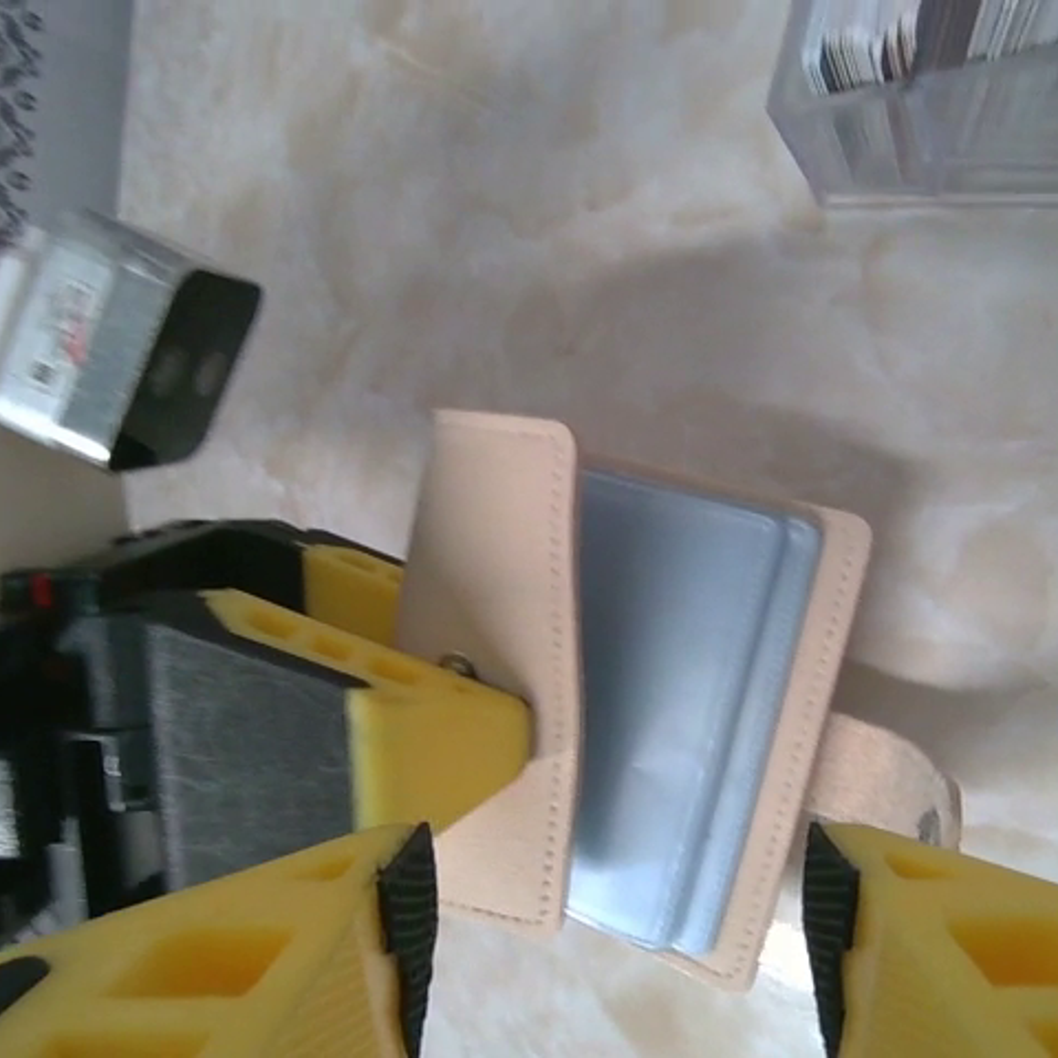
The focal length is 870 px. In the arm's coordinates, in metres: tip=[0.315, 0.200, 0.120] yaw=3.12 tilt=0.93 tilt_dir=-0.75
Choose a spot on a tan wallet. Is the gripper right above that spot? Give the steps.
Tan wallet: at (490, 571)
Going straight down, the gripper lands at: (1010, 761)
Error right in the image ≈ -0.068 m
Error up in the image ≈ 0.038 m
Image right, in the arm's axes = (cos(yaw), sin(yaw)) = (cos(3.12), sin(3.12)) = (-1.000, 0.022)
Image up, in the arm's axes = (-sin(yaw), cos(yaw)) = (-0.022, -1.000)
Move = error right · image right + error up · image up = -0.068 · (-1.000, 0.022) + 0.038 · (-0.022, -1.000) = (0.067, -0.039) m
New position = tip + move = (0.315, 0.200) + (0.067, -0.039) = (0.382, 0.161) m
Distance to move = √(0.067² + (-0.039)²) = 0.078 m
Lined up (within 0.02 m)? 0.078 ≥ 0.02, so no
